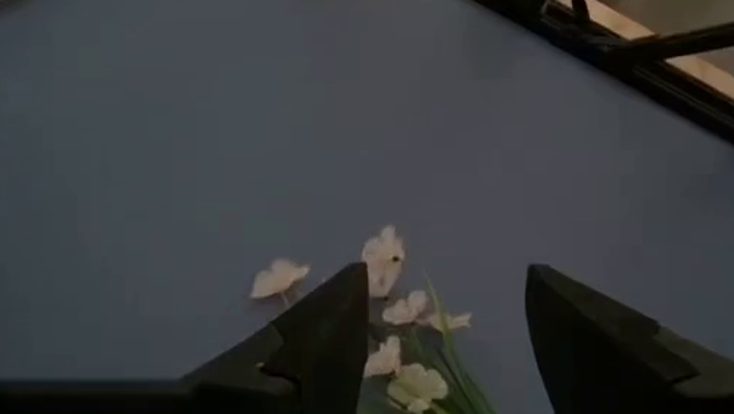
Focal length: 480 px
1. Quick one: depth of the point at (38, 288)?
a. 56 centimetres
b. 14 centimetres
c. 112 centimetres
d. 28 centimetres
d.
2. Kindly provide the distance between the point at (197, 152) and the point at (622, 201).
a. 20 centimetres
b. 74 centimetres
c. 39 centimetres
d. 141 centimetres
c.
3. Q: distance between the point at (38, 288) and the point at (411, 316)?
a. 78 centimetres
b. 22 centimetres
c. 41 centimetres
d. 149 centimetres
b.
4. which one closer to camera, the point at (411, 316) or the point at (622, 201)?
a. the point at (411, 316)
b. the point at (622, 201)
a.
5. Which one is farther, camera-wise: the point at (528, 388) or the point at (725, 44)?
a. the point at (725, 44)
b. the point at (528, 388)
a.
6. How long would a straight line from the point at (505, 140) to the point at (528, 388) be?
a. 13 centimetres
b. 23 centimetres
b.
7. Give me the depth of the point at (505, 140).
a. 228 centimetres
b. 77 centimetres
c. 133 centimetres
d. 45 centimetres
d.
